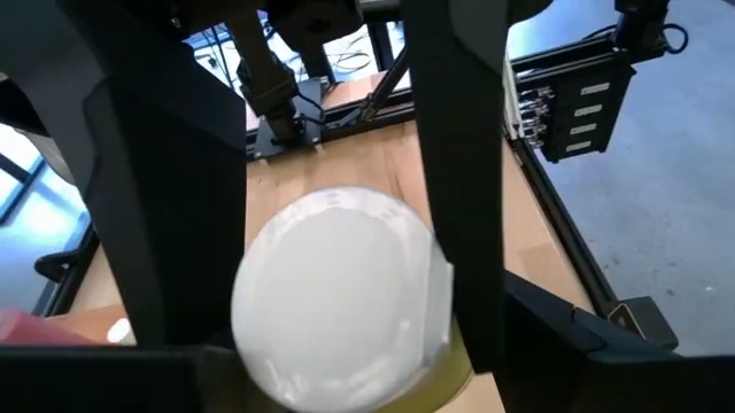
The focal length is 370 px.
**Question:** Along the viewing direction, how far away is pixel (552, 208)?
(A) 0.965 meters (B) 0.689 meters (C) 0.492 meters
**Answer:** C

**Question:** Guess how far pixel (238, 313) is from the lens.
(A) 0.059 meters (B) 0.036 meters
**Answer:** A

**Question:** How much distance separates the camera from pixel (605, 287)?
(A) 0.411 meters (B) 0.876 meters (C) 0.600 meters (D) 1.279 meters
**Answer:** A

**Question:** Determine whether pixel (580, 281) is positioned at a distance of less than 0.8 meters from the camera.
(A) No (B) Yes
**Answer:** B

**Question:** am i right that pixel (635, 311) is further from camera than pixel (564, 257)
(A) No (B) Yes
**Answer:** A

**Question:** What's the camera depth reading for pixel (138, 41)?
(A) 0.040 meters (B) 0.024 meters (C) 0.014 meters (D) 0.067 meters
**Answer:** D

